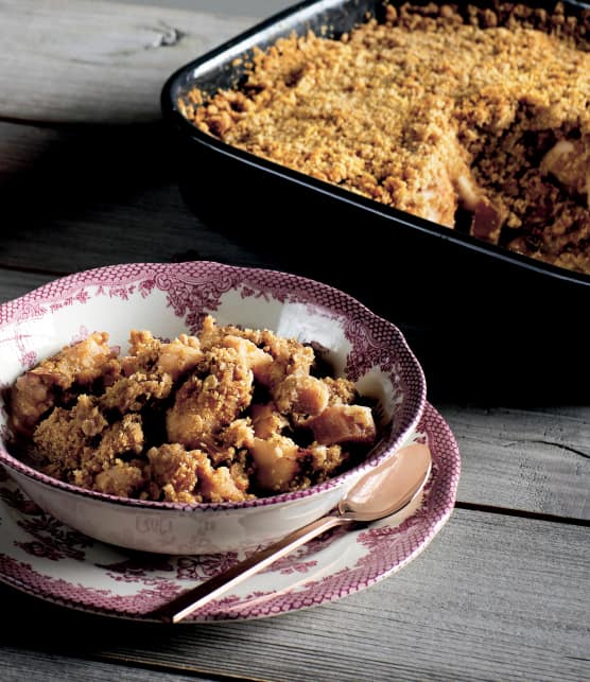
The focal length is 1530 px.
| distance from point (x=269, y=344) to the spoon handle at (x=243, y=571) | 116 mm. |
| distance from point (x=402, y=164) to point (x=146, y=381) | 256 mm. |
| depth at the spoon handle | 565 mm. |
